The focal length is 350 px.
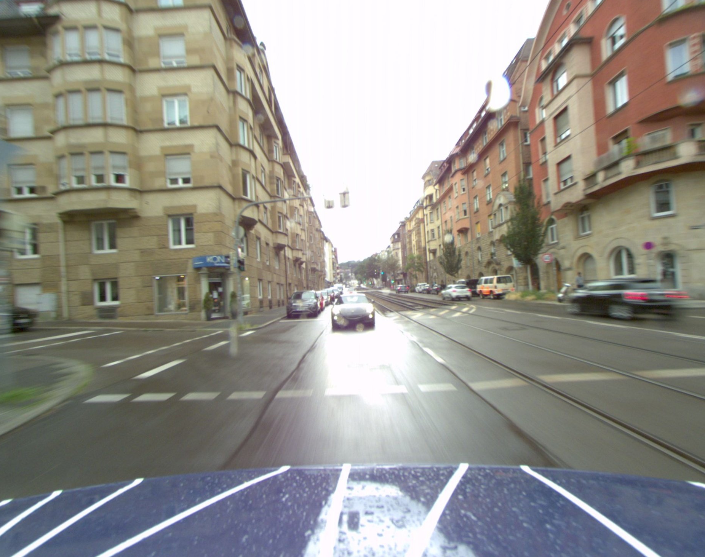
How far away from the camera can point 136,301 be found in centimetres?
1804

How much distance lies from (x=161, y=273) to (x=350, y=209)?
34.8ft

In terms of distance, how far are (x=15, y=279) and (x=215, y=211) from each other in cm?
1125

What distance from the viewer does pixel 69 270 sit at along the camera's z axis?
1809 cm

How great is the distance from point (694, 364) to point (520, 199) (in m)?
21.3

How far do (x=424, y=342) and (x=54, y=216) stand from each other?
66.7ft

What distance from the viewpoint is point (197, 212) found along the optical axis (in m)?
18.2

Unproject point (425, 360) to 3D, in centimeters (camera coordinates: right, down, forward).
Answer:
(166, 188, 789)

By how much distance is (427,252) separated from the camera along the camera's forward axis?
251 ft

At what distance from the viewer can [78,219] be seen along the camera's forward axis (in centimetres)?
1823

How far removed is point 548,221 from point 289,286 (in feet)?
80.9

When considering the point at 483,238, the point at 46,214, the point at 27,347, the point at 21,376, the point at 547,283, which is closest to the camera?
the point at 21,376

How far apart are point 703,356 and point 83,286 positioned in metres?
23.8

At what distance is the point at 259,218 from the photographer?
2615cm

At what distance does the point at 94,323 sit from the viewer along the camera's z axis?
17.5m

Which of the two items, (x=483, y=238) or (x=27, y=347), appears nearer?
(x=27, y=347)

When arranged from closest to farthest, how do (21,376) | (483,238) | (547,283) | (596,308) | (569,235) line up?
(21,376) < (596,308) < (569,235) < (547,283) < (483,238)

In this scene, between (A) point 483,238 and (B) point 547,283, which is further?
(A) point 483,238

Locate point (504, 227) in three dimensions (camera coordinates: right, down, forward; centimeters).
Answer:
(1534, -511, 3563)

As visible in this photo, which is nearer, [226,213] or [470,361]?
[470,361]

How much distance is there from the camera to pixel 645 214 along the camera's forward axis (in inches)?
768

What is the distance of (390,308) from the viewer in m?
28.5

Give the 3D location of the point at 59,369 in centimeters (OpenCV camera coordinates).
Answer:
(-652, 202, 754)
